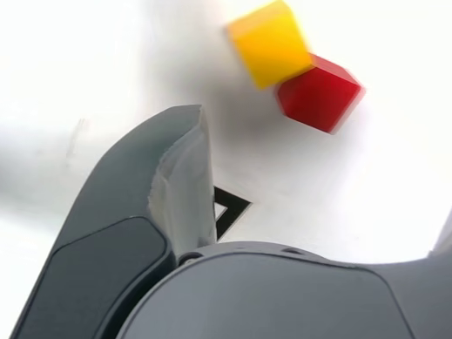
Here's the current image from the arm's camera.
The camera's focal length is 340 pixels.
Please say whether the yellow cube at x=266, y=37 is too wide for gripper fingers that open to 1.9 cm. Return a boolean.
True
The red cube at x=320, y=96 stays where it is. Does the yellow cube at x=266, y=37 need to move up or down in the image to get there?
down
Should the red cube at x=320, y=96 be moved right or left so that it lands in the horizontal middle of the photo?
left
